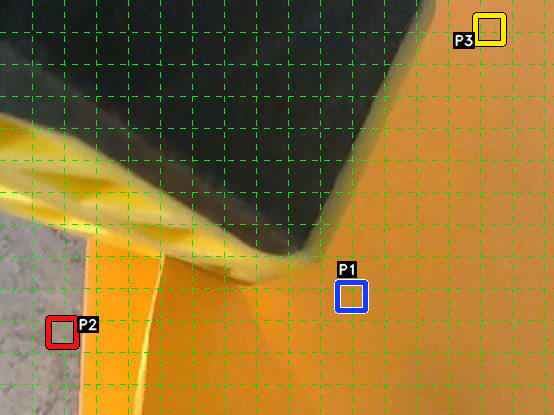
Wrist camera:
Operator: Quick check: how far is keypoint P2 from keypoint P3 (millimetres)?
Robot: Best guess: 101 mm.
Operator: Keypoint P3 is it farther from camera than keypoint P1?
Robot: Yes.
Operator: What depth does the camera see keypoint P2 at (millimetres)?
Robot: Approximately 103 mm.
